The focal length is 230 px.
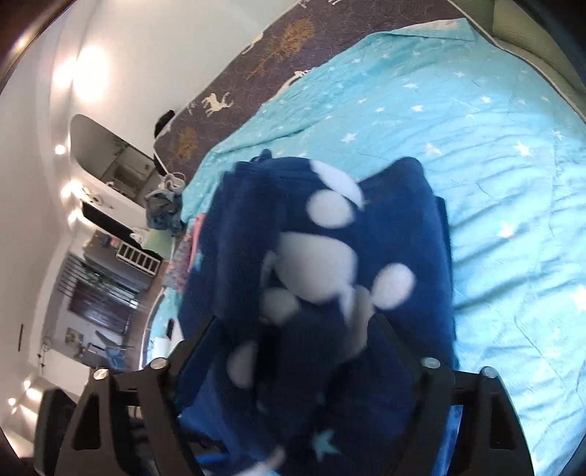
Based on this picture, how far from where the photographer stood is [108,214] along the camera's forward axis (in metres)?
2.547

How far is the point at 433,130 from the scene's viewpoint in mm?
218

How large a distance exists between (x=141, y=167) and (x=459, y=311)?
4.343m

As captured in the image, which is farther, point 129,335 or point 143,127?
point 129,335

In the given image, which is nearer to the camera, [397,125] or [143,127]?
[397,125]

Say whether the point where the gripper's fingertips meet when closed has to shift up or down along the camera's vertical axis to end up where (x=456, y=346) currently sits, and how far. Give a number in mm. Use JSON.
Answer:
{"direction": "down", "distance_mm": 23}

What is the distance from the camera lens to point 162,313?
946mm

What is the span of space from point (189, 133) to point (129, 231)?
280.8 centimetres

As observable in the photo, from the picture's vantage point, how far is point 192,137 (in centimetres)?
116.7

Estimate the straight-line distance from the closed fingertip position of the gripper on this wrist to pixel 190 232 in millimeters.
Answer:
886

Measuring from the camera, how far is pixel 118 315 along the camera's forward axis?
3.468 meters

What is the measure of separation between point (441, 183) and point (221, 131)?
3.943 ft

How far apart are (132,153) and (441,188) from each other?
4268 mm

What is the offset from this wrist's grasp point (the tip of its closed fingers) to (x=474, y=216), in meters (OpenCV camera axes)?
(0.152, -0.073, 0.018)

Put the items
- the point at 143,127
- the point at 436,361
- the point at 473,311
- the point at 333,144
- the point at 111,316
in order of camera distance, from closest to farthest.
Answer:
the point at 436,361 < the point at 473,311 < the point at 333,144 < the point at 143,127 < the point at 111,316

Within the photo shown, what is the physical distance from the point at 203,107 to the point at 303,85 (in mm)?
769

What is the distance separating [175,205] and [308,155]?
3.860 ft

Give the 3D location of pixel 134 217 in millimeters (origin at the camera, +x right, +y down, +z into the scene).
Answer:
(-2319, -587, 2630)

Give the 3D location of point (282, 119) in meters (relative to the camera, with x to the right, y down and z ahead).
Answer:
(-0.049, -0.505, 0.712)

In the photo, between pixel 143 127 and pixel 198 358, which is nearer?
pixel 198 358

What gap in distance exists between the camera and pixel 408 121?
0.251 m

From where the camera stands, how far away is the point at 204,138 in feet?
3.719

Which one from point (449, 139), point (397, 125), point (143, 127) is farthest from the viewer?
point (143, 127)

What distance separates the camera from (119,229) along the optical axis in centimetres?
296.5

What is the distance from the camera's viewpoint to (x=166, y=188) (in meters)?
1.239

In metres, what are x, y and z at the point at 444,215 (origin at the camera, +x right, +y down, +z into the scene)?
(0.128, -0.037, 0.162)

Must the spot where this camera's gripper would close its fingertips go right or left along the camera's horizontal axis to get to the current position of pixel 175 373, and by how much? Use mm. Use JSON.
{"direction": "left", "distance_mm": 43}
